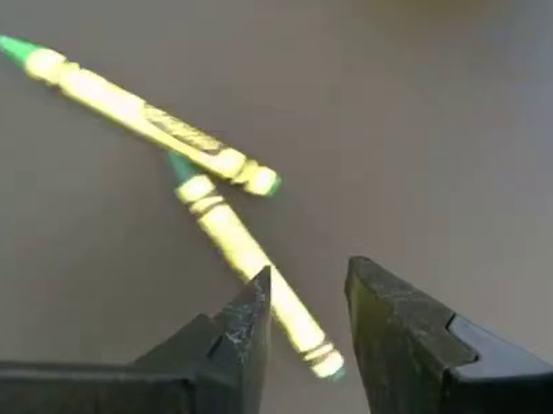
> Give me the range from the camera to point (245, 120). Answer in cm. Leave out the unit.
14.3
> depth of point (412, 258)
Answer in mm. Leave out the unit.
160
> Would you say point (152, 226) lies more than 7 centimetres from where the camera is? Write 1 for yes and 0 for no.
1
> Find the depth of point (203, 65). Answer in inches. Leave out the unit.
5.5
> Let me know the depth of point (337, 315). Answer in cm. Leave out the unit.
15.3
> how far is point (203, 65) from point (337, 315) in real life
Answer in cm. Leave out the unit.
9.5
